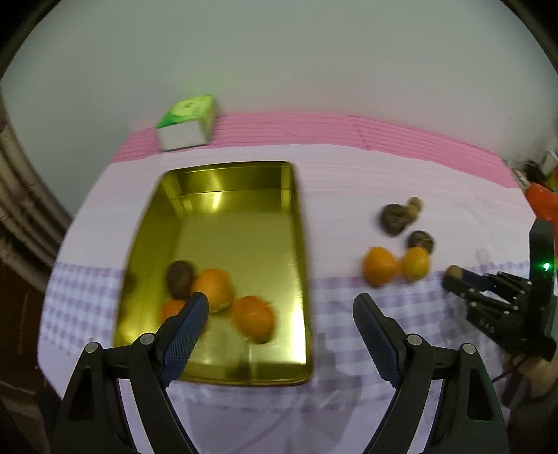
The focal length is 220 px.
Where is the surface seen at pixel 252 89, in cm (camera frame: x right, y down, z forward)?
(-6.0, -31.9, 38.6)

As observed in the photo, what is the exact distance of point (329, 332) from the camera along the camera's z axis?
18.7 centimetres

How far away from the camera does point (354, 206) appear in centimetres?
27.6

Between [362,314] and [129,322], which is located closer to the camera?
[362,314]

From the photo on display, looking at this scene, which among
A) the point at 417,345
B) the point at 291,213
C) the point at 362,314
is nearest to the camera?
the point at 417,345

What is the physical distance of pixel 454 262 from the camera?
0.739ft

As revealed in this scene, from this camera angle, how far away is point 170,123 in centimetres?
31.2

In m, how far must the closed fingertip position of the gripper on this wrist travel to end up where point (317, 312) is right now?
0.087

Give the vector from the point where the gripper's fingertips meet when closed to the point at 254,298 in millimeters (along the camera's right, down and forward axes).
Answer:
(-20, 16, 41)

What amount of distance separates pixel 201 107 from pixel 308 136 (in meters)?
0.218

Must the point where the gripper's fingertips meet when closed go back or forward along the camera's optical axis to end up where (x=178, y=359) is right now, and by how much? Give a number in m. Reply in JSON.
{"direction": "back", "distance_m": 0.062}

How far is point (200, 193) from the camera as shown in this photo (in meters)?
0.284

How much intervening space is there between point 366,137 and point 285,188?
23.9 centimetres

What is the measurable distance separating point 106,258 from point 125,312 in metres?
0.123

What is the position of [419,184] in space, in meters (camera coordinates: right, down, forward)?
(0.244, -0.090, 0.309)

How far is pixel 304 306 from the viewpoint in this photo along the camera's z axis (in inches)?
7.71

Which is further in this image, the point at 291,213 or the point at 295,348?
the point at 291,213

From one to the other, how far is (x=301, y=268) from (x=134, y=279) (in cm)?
17.4

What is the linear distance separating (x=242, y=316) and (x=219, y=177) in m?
0.183

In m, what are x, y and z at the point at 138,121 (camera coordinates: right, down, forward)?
(-0.365, -0.297, 0.406)

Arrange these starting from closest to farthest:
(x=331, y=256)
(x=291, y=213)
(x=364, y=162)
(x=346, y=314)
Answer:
(x=346, y=314) → (x=331, y=256) → (x=291, y=213) → (x=364, y=162)

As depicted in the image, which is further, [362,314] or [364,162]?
[364,162]

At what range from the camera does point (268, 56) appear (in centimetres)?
32.2

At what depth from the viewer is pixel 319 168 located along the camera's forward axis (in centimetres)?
31.8

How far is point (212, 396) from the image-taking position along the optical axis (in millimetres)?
150

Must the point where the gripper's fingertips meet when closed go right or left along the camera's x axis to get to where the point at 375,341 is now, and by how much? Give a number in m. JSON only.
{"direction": "right", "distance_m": 0.042}

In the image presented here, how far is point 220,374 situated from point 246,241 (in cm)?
14.6
